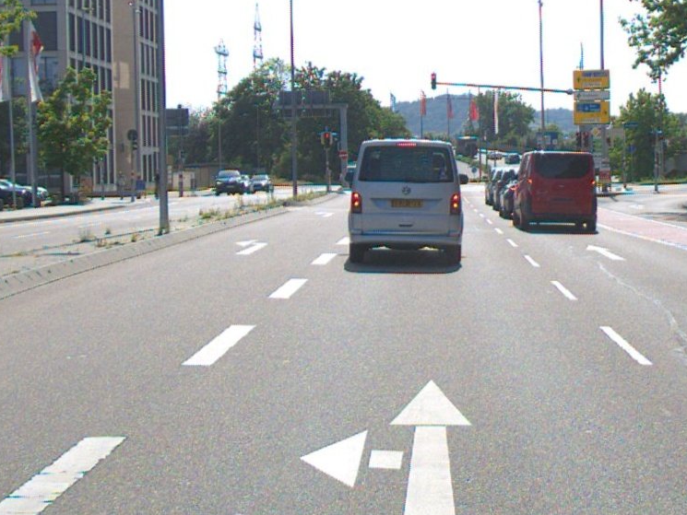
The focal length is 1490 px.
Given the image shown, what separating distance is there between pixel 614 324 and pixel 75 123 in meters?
67.2

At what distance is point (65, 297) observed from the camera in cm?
1738

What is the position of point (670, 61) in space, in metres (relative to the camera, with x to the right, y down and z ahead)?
(13.31, -7.57, 59.45)

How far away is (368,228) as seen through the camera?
2345cm

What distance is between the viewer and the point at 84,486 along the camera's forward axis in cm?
722

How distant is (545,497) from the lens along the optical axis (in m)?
6.98

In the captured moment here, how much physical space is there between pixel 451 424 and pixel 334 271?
1275cm

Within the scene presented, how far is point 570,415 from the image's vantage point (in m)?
9.25

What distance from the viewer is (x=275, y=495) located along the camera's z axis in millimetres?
7024

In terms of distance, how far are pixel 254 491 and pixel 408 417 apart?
95.4 inches

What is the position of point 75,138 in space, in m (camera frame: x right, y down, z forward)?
(-14.09, -6.01, 79.55)

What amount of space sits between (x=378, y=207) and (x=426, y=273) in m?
2.24

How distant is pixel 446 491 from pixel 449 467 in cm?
60

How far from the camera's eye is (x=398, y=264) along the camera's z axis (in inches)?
927

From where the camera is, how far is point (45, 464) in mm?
7786

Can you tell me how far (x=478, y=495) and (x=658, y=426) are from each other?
226 centimetres

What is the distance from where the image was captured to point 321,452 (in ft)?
26.6

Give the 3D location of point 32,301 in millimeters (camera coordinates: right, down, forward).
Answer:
(-3390, 456, 16712)

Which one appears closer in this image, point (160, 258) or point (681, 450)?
point (681, 450)
